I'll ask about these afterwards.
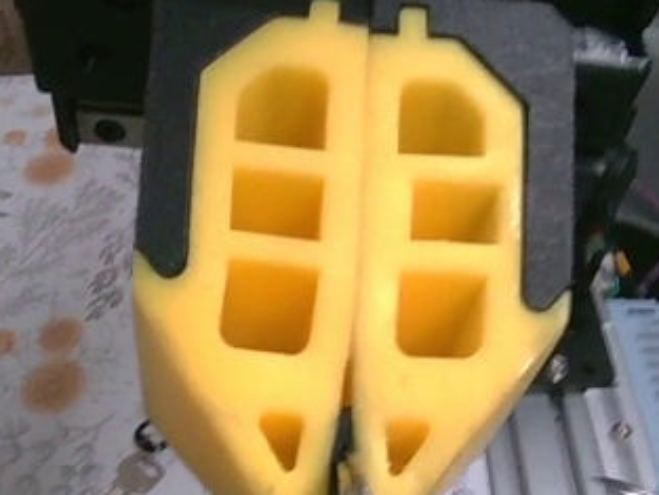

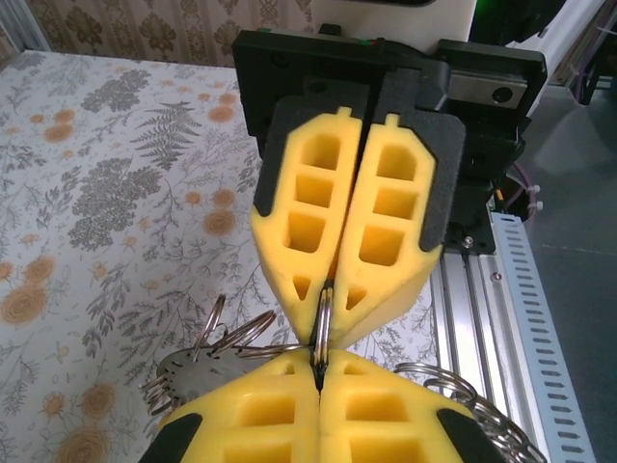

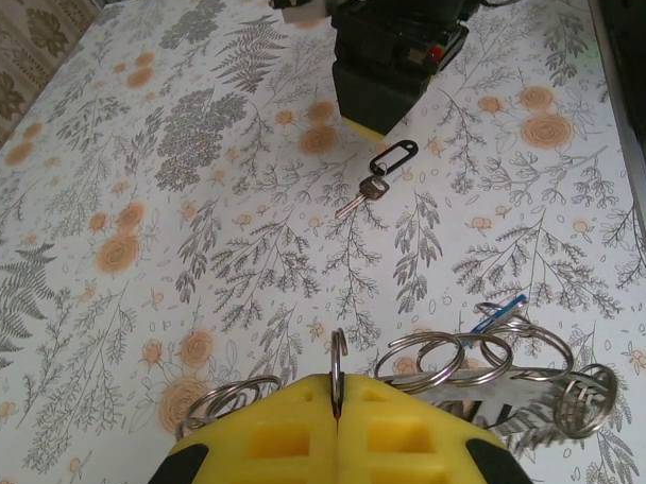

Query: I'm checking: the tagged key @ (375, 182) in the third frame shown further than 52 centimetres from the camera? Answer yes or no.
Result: No.
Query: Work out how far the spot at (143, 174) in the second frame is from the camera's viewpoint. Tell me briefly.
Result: About 50.7 centimetres from the camera.
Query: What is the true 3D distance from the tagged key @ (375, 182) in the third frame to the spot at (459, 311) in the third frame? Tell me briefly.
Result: They're about 13.5 centimetres apart.
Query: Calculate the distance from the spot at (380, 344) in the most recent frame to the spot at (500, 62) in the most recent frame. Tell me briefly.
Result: Close to 30.1 centimetres.
